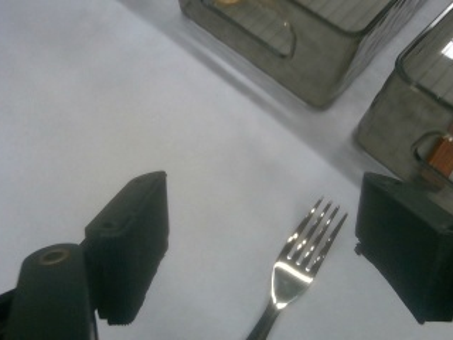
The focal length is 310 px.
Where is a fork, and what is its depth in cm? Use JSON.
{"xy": [300, 258], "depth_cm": 18.8}
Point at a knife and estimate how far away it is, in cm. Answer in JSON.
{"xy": [446, 152], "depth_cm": 19.3}
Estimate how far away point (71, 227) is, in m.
0.201
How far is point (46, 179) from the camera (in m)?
0.213
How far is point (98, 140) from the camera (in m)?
0.221
